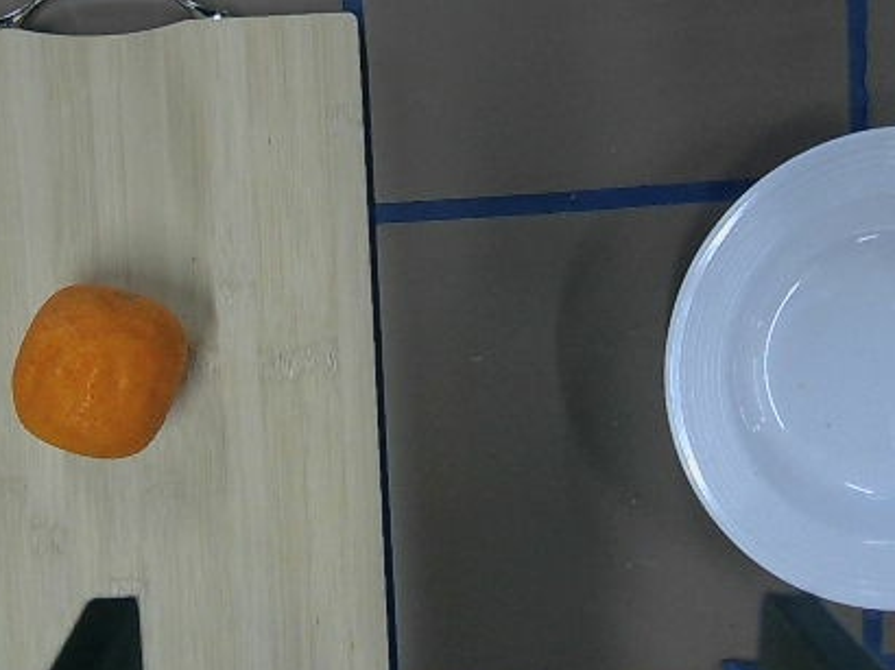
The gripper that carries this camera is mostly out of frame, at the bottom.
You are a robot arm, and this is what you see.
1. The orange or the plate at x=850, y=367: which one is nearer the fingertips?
The orange.
